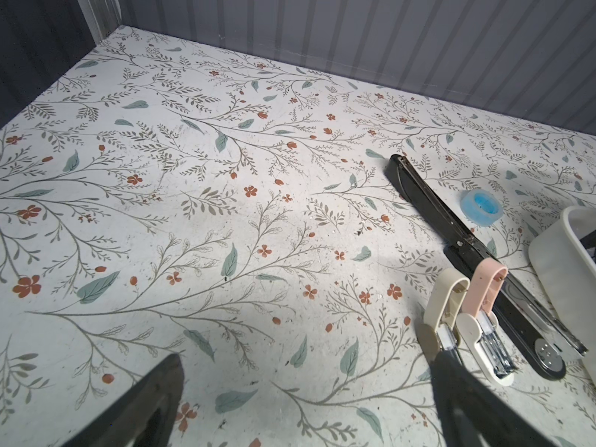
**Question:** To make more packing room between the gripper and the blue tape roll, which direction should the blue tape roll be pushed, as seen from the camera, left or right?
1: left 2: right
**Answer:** 2

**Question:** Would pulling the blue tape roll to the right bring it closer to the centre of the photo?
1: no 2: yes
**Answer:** 1

